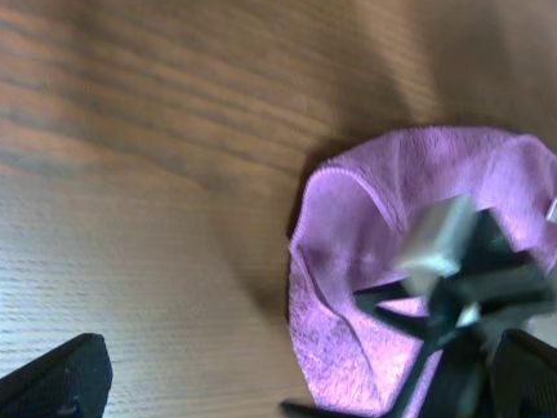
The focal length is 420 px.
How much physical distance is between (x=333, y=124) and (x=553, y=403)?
0.722 feet

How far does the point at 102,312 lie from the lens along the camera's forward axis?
22.1cm

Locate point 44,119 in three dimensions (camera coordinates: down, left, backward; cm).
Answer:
(-4.1, 10.7, -19.4)

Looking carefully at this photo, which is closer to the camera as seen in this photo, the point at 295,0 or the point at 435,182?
the point at 295,0

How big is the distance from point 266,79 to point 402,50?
0.107 m

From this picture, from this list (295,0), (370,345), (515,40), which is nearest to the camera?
(295,0)

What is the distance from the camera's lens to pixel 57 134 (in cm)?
19.7

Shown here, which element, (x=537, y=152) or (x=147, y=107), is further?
(x=537, y=152)

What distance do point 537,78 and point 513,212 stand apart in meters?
0.120

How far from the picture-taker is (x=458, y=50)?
0.306m

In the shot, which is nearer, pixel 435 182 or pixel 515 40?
pixel 435 182

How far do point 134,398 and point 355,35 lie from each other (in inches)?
9.96

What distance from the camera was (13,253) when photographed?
0.198 meters

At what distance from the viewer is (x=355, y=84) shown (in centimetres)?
26.9

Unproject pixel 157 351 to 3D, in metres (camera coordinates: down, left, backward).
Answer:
(0.080, 0.068, -0.239)

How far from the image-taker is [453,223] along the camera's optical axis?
0.155m

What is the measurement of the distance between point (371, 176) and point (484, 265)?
0.130 m

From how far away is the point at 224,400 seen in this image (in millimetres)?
265

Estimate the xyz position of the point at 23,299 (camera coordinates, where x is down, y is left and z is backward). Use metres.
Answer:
(0.043, 0.121, -0.203)

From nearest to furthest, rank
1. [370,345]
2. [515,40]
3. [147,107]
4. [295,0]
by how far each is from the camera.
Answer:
[147,107], [295,0], [370,345], [515,40]

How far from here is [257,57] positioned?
0.772 feet

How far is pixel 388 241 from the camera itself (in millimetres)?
296

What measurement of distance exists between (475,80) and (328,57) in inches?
5.48
